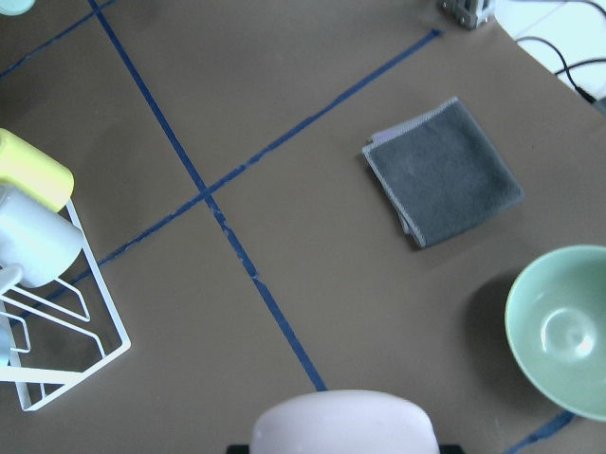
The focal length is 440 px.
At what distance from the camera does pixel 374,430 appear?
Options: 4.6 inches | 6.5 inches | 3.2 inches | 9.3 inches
4.6 inches
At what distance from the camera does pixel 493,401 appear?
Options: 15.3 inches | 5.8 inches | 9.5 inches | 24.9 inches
15.3 inches
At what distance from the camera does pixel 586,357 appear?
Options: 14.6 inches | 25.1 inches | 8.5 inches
14.6 inches
